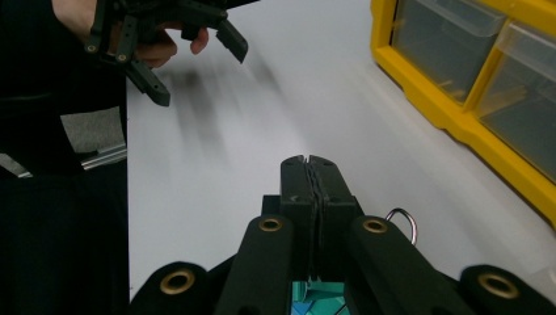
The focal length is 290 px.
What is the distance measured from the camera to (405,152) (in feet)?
0.835

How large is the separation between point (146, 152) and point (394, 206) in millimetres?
244

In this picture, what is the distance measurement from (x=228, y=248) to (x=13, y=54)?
11.79 inches

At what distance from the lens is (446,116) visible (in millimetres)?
246

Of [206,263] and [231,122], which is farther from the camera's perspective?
[231,122]

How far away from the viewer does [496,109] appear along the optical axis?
0.703 feet

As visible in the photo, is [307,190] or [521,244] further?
[521,244]

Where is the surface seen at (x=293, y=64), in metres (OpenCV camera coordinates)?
(0.020, -0.117, 0.357)

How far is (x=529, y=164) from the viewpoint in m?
0.204

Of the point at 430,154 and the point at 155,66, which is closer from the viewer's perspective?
the point at 430,154

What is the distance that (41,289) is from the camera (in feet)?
0.794

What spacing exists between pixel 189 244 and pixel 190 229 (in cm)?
1.4

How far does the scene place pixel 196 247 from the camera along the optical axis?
226 mm

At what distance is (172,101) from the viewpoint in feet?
1.125

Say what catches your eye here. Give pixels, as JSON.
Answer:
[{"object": "teal clip", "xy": [315, 292]}]

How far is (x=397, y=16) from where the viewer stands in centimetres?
28.7

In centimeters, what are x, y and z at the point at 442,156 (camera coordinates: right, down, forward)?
(14.4, -0.1, 24.7)

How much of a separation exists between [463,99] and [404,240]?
0.227 meters
